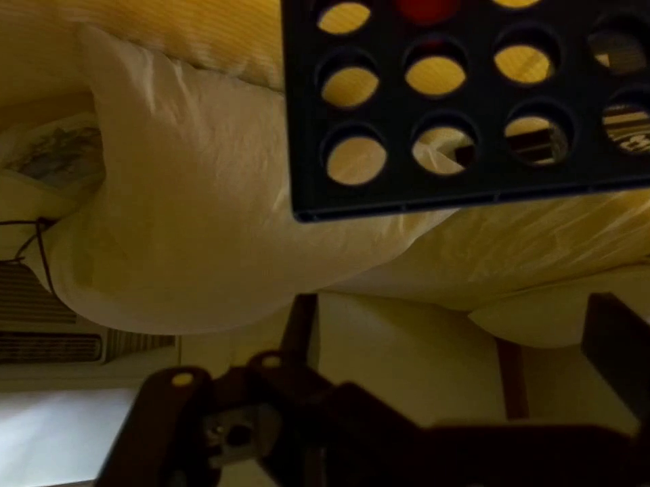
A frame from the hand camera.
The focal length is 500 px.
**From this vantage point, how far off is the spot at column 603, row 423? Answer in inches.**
About 67.3 inches from the camera.

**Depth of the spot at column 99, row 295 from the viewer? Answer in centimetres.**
Approximately 56.9 centimetres.

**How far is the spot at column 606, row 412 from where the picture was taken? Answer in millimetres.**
1698 millimetres, roughly.

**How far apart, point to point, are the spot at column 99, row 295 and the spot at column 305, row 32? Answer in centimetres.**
roughly 45.9 centimetres

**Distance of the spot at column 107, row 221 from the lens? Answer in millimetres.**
It's roughly 528 millimetres from the lens.

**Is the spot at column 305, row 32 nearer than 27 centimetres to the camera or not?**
Yes.

